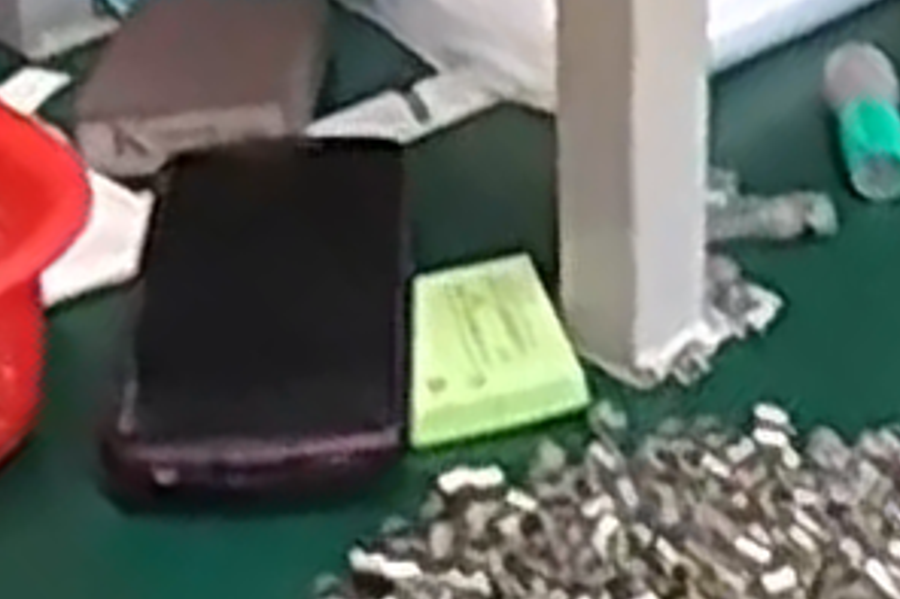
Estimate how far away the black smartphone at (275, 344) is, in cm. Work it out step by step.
Opposite edges: (255, 142), (255, 502)
True size across the line of sight ≈ 10.2 cm
Size in pixels = 502 − 142 = 360 px
Focal length ≈ 2270 px
Depth = focal length × true size ÷ size in pixels = 2270 × 10.2 ÷ 360 = 64.3 cm
